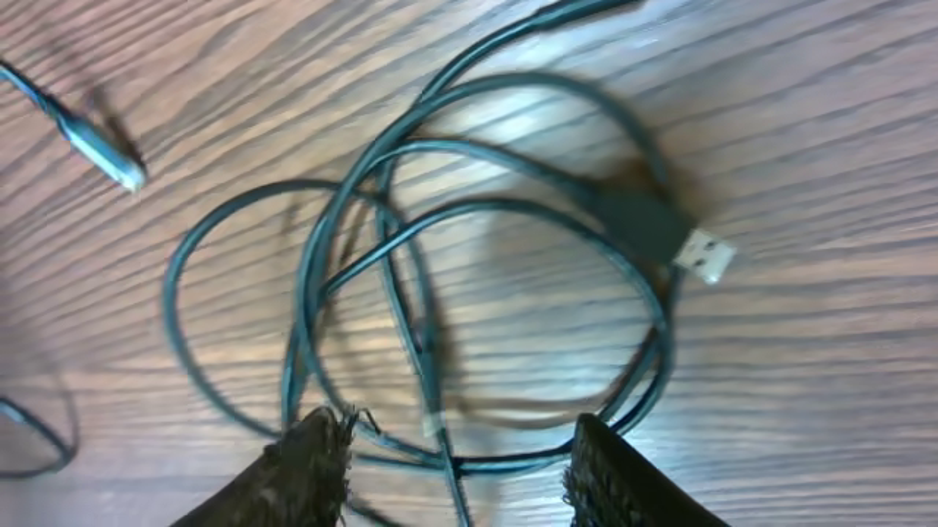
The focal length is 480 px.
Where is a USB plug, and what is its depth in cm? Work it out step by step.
Location: (708, 256)
Opposite edges: (593, 195), (724, 270)
Size in the image = sqrt((724 - 593)^2 + (270 - 195)^2) = 151 px
Actual size ≈ 4.5 cm
Distance from the camera = focal length * actual size / size in the image = 480 * 4.5 / 151 = 14.3 cm
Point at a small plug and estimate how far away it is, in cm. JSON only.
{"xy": [109, 158], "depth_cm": 19.9}
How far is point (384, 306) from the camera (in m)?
0.187
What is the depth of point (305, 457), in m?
0.070
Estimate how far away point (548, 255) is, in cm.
16.2
